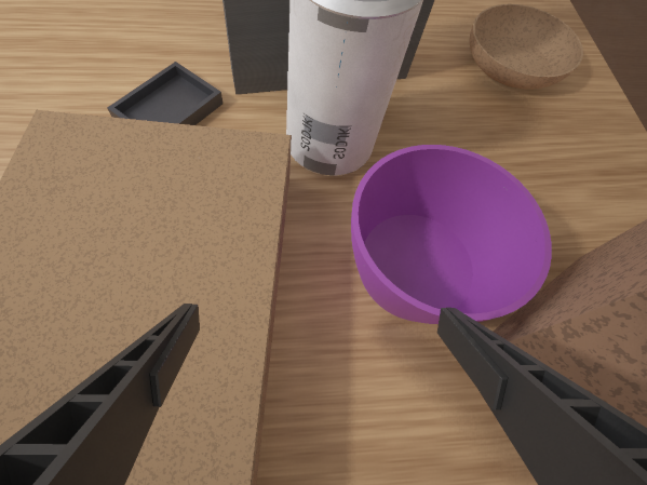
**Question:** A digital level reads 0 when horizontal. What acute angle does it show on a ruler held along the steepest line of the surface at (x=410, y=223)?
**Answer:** 0 deg

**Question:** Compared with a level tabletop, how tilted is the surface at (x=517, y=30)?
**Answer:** 44 deg

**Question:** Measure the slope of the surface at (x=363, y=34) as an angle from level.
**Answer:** 90 deg

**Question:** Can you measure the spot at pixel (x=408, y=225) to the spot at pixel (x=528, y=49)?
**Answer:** 23.9 cm

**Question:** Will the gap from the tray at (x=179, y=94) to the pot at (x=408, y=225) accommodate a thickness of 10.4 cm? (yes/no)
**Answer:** yes

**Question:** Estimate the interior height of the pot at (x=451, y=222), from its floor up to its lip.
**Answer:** 5.1 cm

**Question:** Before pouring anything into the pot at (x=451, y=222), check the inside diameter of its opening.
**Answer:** 9.7 cm

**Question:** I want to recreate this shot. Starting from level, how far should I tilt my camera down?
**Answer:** 62 deg

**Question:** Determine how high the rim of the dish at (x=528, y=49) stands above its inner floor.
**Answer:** 2.1 cm

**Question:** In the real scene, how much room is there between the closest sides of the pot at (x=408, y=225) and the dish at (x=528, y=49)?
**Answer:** 14.2 cm

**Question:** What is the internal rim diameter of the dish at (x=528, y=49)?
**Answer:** 9.0 cm

